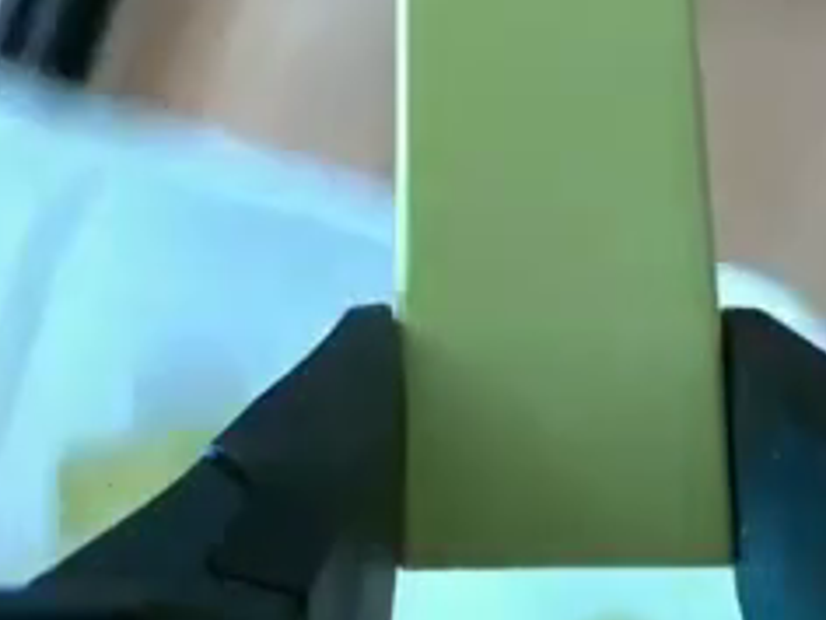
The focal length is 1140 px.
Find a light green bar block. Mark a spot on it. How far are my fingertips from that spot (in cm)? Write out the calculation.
Where the fingertips would meet: pixel (561, 373), depth ≈ 11.0 cm
Light green bar block: pixel (561, 317), depth ≈ 10.2 cm
Forward = object depth − fingertip depth = 10.2 − 11.0 = -0.8 cm
Right of the fingertips ≈ -0.1 cm
Down from the fingertips ≈ -0.6 cm
Straight-line distance = √(forward² + right² + down²) = √((-0.8)² + (-0.1)² + (-0.6)²) = 1.0 cm
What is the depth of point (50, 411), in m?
0.274
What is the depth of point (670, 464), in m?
0.096
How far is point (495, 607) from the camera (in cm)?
23.1
